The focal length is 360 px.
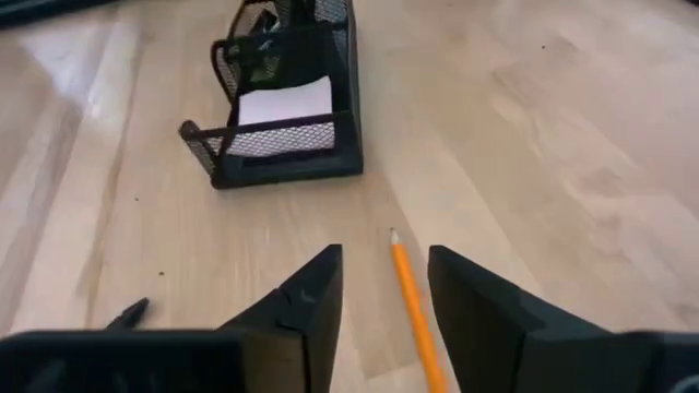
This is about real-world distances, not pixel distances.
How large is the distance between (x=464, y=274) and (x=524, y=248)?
0.411ft

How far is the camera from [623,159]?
0.21 metres

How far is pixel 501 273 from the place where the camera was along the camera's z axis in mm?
181

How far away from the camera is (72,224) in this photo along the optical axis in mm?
244

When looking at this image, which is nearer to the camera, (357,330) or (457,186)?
(357,330)

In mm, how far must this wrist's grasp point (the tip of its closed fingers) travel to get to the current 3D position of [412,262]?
86

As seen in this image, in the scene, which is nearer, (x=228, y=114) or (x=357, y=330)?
(x=357, y=330)

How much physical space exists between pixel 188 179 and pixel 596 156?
27.3 centimetres

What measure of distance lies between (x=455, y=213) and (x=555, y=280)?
2.38 inches

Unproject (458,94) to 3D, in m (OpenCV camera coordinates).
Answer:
(0.082, -0.079, 0.270)

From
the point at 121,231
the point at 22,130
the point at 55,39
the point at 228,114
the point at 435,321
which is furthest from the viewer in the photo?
the point at 55,39

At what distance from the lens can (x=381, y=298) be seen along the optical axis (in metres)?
0.18

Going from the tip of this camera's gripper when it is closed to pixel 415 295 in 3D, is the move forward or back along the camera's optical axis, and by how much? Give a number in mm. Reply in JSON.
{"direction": "forward", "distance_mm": 67}

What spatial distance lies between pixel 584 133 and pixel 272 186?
0.687ft

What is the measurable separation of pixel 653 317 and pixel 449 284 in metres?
0.14

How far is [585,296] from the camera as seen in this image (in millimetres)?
168

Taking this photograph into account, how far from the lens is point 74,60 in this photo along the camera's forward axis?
1.313 ft

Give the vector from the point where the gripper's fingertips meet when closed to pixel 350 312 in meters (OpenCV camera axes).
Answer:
(-0.011, 0.040, 0.070)

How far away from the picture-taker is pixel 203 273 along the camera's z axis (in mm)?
206

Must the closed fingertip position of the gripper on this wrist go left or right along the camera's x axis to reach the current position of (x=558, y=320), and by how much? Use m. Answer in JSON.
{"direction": "right", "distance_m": 0.025}

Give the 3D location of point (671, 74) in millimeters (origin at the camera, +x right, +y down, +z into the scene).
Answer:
(230, -88, 252)

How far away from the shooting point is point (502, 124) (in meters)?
0.24

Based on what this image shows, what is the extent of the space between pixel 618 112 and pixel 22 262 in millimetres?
409

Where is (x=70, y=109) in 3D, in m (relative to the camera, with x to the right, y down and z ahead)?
(-0.270, -0.085, 0.336)

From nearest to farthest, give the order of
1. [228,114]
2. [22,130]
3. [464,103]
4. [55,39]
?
[464,103] → [228,114] → [22,130] → [55,39]

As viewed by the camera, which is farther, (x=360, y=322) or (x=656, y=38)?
(x=656, y=38)

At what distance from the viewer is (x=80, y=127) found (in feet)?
1.04
